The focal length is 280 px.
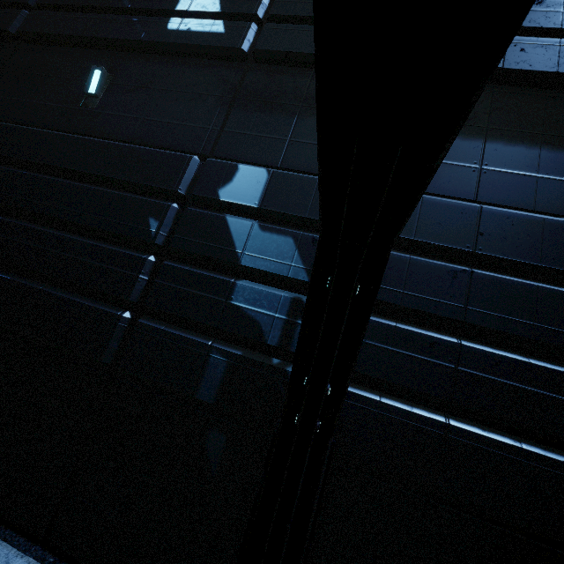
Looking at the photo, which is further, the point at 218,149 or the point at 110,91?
the point at 110,91

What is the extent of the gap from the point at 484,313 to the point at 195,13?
775cm

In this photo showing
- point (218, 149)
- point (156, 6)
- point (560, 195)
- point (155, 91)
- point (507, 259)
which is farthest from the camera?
point (156, 6)

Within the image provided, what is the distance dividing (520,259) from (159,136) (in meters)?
6.11

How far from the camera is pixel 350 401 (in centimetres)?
338

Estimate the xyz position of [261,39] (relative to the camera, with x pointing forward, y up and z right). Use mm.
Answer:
(5344, 4601, -392)

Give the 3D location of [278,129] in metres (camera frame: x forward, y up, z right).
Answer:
(4.94, 2.66, -0.05)

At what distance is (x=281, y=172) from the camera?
443 cm

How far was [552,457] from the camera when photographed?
295 centimetres

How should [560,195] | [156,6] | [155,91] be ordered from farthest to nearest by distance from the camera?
[156,6] → [155,91] → [560,195]

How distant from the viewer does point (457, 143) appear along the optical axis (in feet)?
14.4

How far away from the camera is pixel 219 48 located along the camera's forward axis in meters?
5.47

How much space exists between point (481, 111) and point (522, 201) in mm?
1663

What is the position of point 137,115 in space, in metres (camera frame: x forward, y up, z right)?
(5.54, 3.28, -2.83)

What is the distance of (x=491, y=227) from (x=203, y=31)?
21.0 ft

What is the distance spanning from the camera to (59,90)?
6.08 m

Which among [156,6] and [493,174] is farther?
[156,6]

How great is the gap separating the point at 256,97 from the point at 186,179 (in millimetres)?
2119

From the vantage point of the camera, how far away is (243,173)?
14.9ft

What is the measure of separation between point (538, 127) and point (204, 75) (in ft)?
19.2

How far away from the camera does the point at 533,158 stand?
4137 mm

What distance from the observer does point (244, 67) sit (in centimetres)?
549
